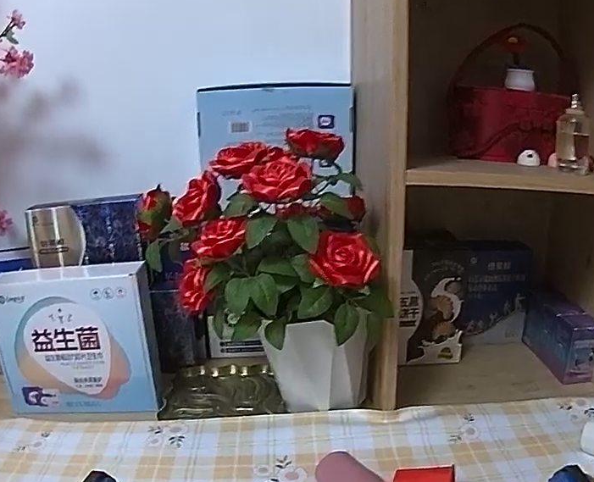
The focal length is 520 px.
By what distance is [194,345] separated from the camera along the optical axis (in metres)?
0.94

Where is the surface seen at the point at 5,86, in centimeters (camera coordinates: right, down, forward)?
(-61.1, -34.5, 94.7)

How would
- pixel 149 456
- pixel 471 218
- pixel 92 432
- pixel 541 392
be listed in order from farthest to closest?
pixel 471 218
pixel 541 392
pixel 92 432
pixel 149 456

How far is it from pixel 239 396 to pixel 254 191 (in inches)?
16.39

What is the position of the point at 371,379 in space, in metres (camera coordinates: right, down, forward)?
(0.111, 0.205, 0.756)

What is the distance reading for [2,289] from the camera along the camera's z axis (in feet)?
2.43

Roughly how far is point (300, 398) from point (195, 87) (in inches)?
24.09

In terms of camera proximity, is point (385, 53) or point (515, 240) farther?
point (515, 240)

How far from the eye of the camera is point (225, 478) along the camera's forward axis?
59.9 centimetres

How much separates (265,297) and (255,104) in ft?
1.43

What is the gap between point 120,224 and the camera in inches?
33.11

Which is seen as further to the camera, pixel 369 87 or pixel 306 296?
pixel 369 87

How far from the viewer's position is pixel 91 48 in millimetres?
942

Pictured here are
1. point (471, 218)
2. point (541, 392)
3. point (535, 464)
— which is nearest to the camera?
point (535, 464)

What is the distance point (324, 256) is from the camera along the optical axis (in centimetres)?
60.2

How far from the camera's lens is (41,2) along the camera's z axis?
2.984 feet

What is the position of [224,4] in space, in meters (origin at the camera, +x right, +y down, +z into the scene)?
(-0.144, -0.461, 0.934)

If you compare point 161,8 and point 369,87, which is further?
point 161,8

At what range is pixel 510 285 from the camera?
3.205 ft

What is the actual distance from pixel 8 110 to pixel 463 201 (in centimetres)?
96.4

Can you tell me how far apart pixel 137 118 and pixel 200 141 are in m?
0.17

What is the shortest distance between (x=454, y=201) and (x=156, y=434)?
2.320 ft

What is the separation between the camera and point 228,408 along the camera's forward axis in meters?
0.81
